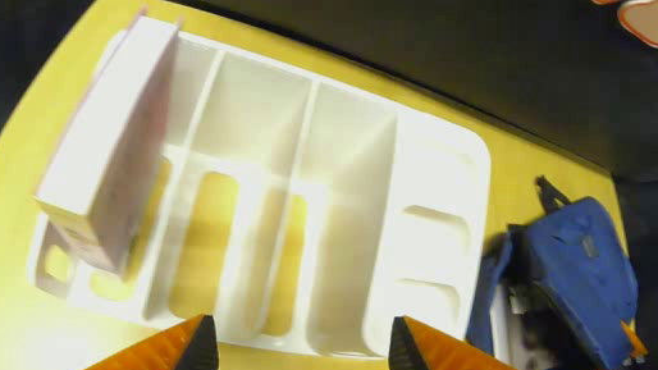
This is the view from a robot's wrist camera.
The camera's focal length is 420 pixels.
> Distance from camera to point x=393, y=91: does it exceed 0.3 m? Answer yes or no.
yes
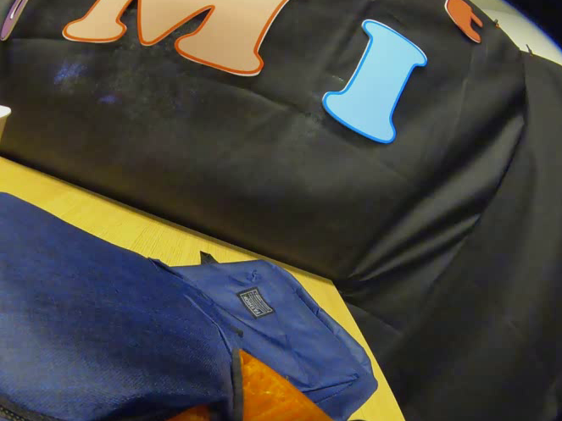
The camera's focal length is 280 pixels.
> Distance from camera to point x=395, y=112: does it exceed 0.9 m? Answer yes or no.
no
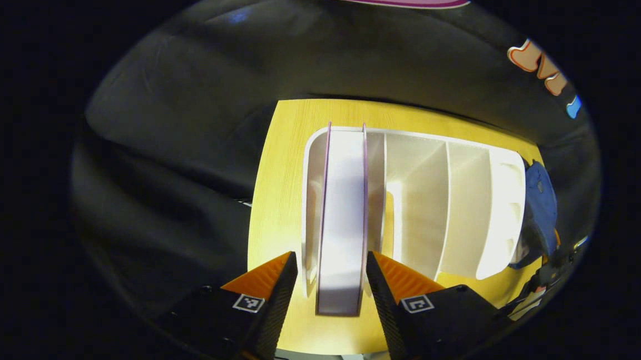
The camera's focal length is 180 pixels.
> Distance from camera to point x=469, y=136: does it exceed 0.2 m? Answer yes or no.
yes
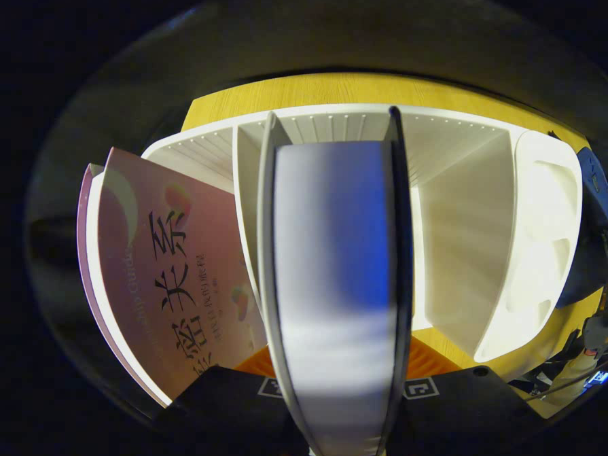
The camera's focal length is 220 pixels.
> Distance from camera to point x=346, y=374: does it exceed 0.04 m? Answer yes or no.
yes
